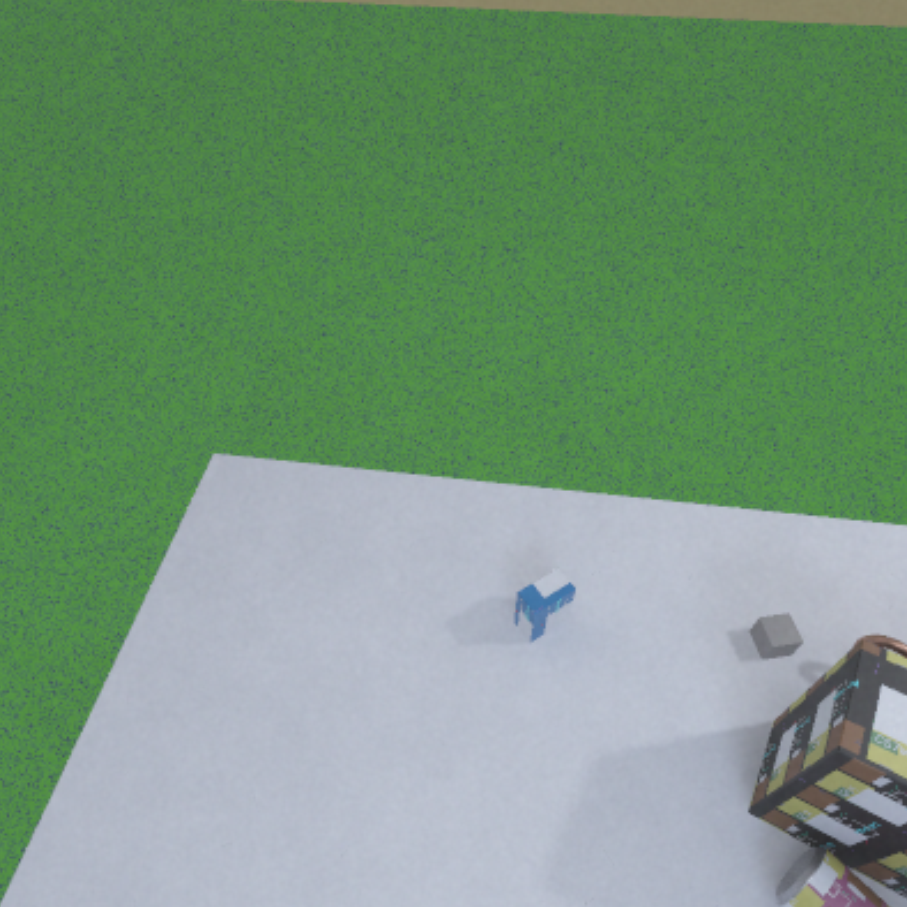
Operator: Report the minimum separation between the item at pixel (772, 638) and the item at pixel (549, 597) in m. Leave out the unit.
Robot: 0.168
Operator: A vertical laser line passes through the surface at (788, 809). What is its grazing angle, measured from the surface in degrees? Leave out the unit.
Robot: 0
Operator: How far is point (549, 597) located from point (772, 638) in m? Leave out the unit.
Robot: 0.202
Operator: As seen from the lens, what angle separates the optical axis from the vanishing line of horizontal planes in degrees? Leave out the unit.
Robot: 50
